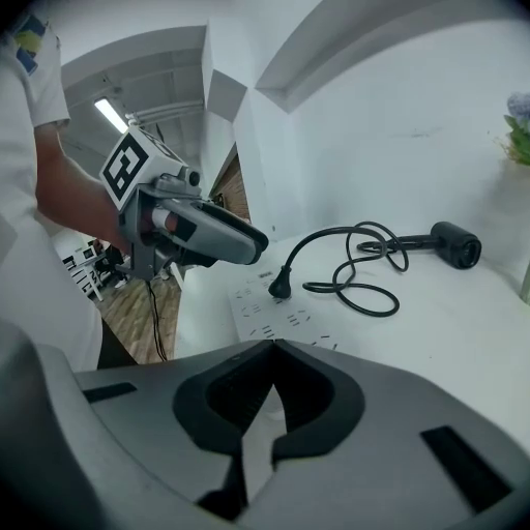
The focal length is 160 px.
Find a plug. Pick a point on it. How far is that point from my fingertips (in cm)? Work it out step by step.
Where the fingertips would meet: at (268, 336), depth ≈ 10.7 cm
Plug: at (281, 288), depth ≈ 18.7 cm
Forward = object depth - fingertip depth = 18.7 - 10.7 = 8.0 cm
Right of the fingertips ≈ 1.1 cm
Down from the fingertips ≈ -2.2 cm
Distance = √(forward² + right² + down²) = √(8.0² + 1.1² + (-2.2)²) = 8.4 cm
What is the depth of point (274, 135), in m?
0.67
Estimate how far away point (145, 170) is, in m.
0.10
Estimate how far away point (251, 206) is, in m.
1.09
